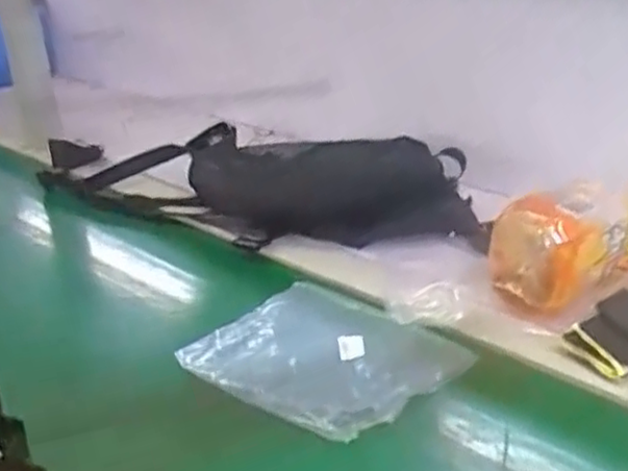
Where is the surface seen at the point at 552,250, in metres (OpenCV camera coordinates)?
(0.199, 0.013, 0.592)

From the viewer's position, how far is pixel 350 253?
0.753m

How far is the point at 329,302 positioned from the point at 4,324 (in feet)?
3.801

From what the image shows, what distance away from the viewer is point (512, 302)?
63.0cm

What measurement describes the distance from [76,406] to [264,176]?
0.804 metres

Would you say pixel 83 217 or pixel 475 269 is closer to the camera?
pixel 475 269

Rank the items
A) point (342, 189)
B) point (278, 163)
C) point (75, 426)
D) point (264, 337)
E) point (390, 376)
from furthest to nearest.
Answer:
point (75, 426)
point (278, 163)
point (342, 189)
point (264, 337)
point (390, 376)

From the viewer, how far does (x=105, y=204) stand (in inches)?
35.81

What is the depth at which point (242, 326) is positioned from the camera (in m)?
0.634

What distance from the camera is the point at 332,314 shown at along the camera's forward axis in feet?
2.127

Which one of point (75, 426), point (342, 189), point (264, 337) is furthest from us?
point (75, 426)

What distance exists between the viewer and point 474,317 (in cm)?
62.8

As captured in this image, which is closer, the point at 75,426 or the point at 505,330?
the point at 505,330

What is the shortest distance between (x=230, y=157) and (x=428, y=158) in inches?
10.09

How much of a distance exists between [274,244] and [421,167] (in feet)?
0.649

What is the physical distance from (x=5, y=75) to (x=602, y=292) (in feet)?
3.601

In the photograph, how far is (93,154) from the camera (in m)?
1.034

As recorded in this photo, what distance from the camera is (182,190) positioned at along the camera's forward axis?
0.933m

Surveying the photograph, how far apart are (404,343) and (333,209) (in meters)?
0.267

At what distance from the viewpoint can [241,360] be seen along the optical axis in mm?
609

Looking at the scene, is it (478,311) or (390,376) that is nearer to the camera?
(390,376)

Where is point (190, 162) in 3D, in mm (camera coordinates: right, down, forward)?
(-153, -91, 901)

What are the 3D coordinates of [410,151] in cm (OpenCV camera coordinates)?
(11.4, -9.9, 84.4)
